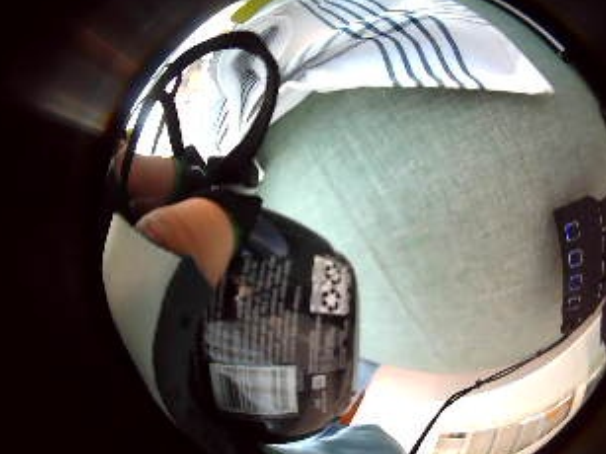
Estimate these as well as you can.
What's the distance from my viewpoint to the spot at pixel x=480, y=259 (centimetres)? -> 5.6
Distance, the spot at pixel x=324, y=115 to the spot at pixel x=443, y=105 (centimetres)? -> 8.7
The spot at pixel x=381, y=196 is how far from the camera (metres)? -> 0.102
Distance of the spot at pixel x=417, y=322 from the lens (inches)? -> 5.0
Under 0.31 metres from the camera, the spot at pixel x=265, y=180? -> Yes.
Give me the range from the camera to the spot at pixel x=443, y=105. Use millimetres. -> 45
